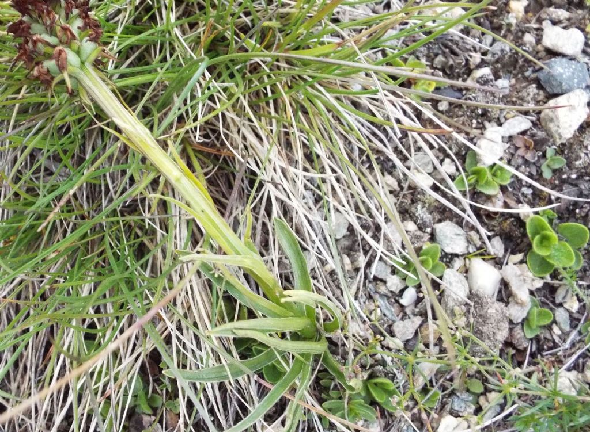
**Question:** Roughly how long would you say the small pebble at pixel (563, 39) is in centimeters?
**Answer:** 1.2 centimetres.

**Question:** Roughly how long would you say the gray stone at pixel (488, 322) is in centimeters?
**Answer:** 1.5 centimetres.

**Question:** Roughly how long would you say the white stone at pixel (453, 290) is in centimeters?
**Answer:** 1.2 centimetres.

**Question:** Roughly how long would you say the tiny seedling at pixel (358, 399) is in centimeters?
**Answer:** 2.0 centimetres.

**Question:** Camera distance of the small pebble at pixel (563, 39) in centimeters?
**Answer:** 19.7 centimetres.

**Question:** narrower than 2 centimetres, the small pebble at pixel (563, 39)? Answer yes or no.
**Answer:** Yes.

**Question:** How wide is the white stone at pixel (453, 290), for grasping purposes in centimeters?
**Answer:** 0.6 centimetres.

